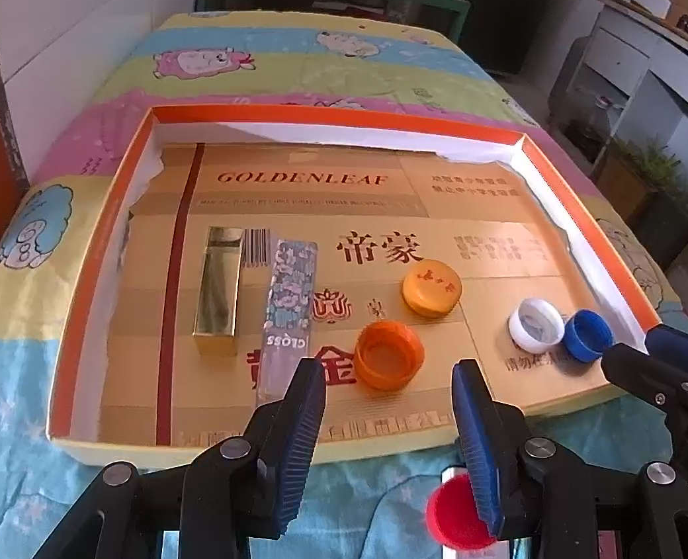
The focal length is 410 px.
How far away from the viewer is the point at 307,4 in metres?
1.564

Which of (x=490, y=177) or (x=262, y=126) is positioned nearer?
(x=262, y=126)

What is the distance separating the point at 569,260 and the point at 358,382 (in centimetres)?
17.8

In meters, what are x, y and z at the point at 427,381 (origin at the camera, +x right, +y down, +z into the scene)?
(0.038, 0.047, 0.181)

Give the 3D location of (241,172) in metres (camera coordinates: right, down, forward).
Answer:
(-0.069, -0.070, 0.259)

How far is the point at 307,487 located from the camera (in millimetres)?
141

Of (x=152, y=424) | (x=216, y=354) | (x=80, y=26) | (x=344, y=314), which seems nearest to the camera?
(x=152, y=424)

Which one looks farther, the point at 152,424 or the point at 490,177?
the point at 490,177

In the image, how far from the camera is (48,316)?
0.167 m

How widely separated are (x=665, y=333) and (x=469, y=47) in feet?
7.566

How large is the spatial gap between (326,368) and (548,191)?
0.222 metres

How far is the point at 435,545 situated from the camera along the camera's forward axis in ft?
0.434

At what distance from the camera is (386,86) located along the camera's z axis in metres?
0.403

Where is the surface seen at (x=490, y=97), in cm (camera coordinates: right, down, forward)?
(17.7, -22.5, 44.5)

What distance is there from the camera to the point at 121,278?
0.611ft

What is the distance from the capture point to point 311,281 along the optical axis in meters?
0.181

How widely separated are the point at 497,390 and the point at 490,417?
10.3 centimetres

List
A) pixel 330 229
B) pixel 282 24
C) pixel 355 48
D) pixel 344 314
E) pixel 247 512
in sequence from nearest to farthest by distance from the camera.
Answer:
pixel 247 512
pixel 344 314
pixel 330 229
pixel 355 48
pixel 282 24

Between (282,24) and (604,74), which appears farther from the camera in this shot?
(604,74)

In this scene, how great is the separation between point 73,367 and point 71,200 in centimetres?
14.1

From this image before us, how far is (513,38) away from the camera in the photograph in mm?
1941

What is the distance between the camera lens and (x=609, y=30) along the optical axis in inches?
41.91

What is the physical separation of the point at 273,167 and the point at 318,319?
12.6 centimetres
